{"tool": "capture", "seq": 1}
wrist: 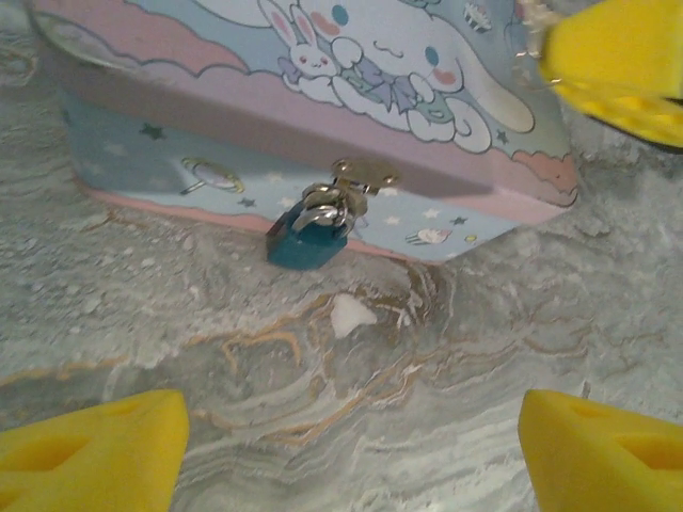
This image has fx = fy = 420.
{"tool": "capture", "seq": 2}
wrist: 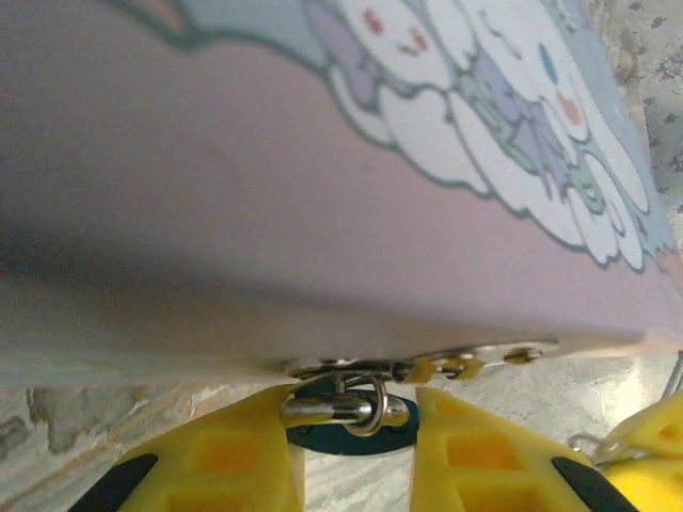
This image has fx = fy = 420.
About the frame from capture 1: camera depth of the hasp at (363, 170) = 126 mm
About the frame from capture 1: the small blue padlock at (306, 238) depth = 152 mm
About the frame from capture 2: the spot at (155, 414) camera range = 112 mm
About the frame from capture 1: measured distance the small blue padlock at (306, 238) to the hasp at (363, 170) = 38 mm
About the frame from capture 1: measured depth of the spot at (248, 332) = 157 mm
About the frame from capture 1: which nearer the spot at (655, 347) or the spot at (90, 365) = the spot at (90, 365)
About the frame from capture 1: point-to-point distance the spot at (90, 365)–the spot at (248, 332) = 52 mm
